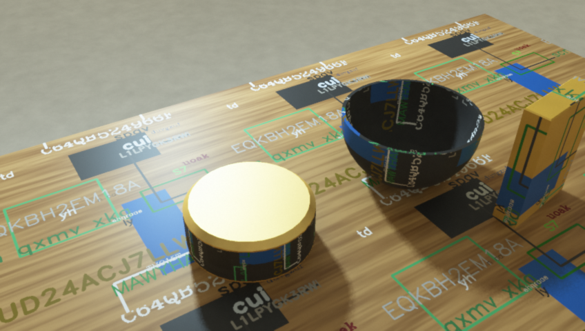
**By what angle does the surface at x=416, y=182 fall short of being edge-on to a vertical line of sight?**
28°

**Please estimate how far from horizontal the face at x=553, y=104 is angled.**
0°

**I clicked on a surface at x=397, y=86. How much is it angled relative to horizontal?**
88°

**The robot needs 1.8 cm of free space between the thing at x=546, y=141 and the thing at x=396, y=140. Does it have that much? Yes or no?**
yes

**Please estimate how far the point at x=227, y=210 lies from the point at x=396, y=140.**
17.8 cm

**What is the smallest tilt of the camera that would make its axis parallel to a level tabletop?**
37°

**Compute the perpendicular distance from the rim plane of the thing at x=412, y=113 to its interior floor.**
4.6 cm

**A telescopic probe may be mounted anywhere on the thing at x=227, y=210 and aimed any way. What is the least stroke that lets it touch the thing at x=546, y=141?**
12.8 cm

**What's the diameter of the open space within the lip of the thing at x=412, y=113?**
9.8 cm

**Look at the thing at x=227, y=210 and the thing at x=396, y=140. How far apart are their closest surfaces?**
4.7 cm

